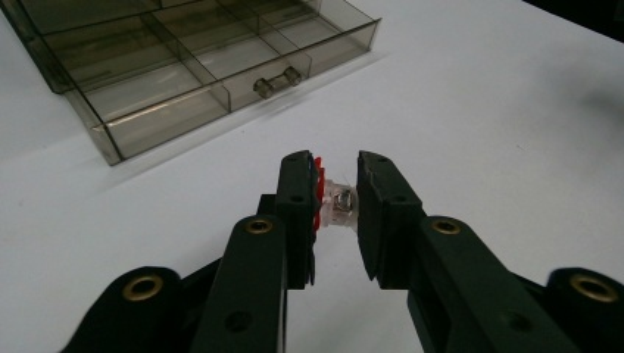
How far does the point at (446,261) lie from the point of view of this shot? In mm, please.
62 mm

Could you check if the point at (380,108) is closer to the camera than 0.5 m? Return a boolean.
True

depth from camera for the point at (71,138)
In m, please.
0.184 m

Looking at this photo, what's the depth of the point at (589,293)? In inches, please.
2.3 in

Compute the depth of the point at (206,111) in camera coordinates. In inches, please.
7.8 in

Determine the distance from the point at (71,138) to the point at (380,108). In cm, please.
20.2 cm

